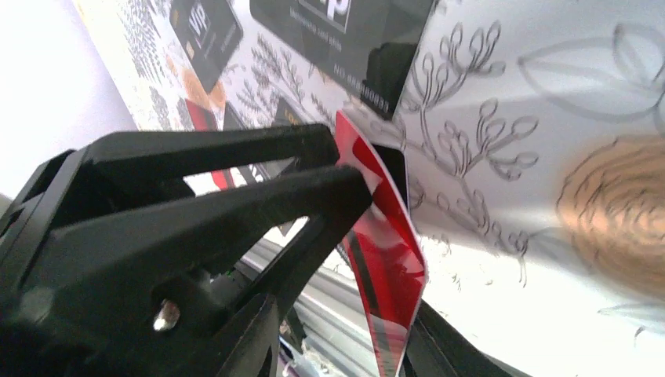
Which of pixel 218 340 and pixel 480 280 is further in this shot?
pixel 480 280

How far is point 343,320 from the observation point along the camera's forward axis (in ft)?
0.73

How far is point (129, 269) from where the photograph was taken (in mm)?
73

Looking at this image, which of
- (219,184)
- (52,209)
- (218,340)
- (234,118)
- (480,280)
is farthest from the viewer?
(219,184)

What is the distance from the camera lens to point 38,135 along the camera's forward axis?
0.49 meters

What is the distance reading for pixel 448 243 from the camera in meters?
0.12

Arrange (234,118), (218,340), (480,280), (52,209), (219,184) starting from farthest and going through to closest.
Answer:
(219,184)
(234,118)
(480,280)
(52,209)
(218,340)

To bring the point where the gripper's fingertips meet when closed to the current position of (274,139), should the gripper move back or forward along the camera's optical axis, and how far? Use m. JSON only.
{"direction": "forward", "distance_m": 0.019}

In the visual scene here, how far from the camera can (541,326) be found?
0.10 m

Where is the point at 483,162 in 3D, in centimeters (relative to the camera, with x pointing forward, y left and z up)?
(9.3, -4.2, 0.8)

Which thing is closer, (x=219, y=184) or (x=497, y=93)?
(x=497, y=93)

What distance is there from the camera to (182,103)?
0.29 metres

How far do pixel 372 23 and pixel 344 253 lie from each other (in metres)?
0.12

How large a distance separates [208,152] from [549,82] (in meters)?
0.10

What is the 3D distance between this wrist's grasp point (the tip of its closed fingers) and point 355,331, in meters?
0.13

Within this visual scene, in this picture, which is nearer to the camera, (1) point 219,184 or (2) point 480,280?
(2) point 480,280

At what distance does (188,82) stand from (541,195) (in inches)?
9.67

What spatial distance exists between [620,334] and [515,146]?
0.181 feet

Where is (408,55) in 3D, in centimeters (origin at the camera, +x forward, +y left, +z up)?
(9.6, -2.1, 3.9)

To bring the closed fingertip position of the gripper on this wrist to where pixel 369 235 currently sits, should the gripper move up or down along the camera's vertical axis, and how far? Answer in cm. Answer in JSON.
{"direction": "up", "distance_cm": 1.9}

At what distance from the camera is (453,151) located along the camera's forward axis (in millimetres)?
99

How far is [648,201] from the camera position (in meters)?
0.07

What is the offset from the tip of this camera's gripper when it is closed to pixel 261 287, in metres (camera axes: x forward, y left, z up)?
(0.008, 0.024, 0.004)

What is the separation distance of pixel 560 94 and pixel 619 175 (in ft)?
0.07

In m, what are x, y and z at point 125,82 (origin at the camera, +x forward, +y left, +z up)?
(0.442, 0.277, 0.145)

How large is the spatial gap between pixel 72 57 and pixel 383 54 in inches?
23.24

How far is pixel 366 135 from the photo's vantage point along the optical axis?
125mm
